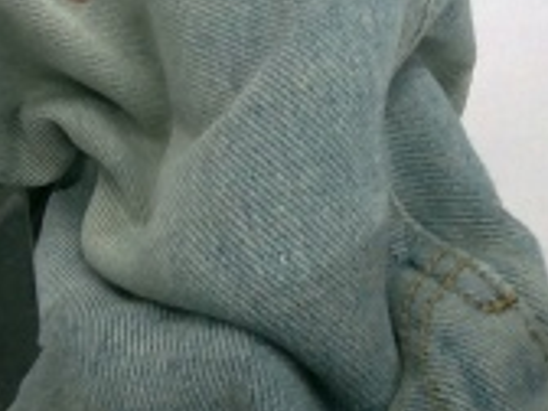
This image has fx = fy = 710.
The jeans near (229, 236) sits 10.1 centimeters from the camera.
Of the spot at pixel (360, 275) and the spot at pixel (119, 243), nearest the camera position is the spot at pixel (360, 275).
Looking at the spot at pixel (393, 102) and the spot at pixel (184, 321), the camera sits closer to the spot at pixel (184, 321).
